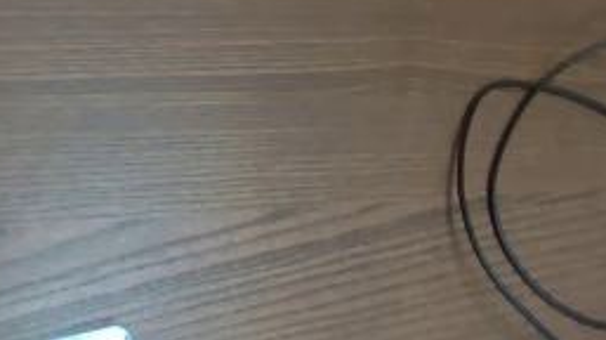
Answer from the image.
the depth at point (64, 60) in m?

0.476

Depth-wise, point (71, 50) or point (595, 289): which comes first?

point (71, 50)

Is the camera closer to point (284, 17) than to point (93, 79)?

No

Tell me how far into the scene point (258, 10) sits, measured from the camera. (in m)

0.548

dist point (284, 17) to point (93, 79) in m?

0.148

